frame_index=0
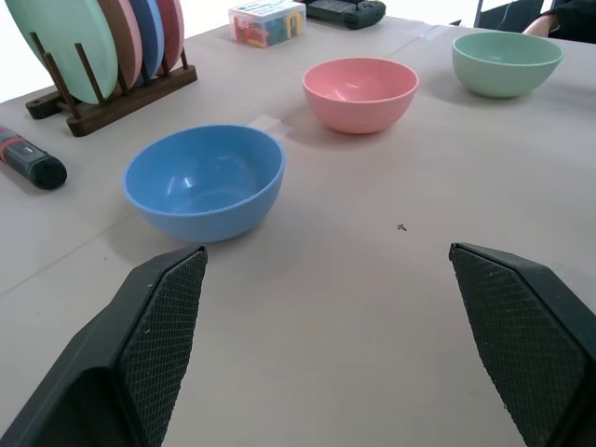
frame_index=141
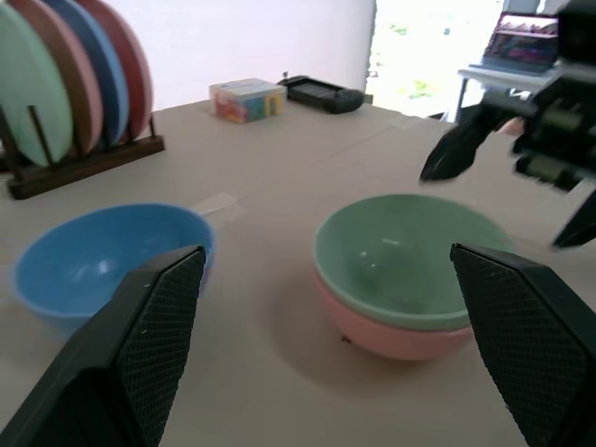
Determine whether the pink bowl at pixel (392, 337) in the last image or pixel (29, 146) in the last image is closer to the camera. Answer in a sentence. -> It looks like the pink bowl at pixel (392, 337) in the last image is nearer.
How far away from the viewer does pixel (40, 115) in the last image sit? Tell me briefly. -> Close to 0.423 m.
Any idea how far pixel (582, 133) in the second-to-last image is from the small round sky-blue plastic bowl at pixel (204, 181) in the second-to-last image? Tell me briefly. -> Somewhere around 0.398 m.
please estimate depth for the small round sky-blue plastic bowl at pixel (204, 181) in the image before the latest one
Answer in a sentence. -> I'd estimate 0.345 m.
